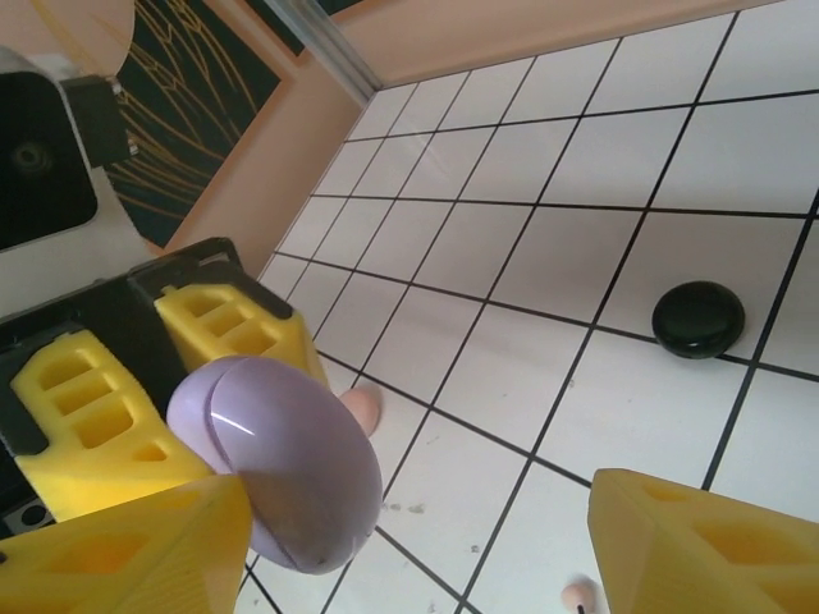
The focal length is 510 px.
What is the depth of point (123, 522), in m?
0.072
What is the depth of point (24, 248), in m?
0.135
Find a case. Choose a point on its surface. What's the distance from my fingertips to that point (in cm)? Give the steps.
Where the fingertips would meet: pixel (420, 498), depth ≈ 9.3 cm
Case: pixel (288, 467), depth ≈ 8.9 cm
Ahead = object depth − fingertip depth = 8.9 − 9.3 = -0.4 cm
Right of the fingertips ≈ -2.3 cm
Down from the fingertips ≈ -0.7 cm
Total distance = √(ahead² + right² + down²) = √((-0.4)² + (-2.3)² + (-0.7)²) = 2.4 cm
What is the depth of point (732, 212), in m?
0.330
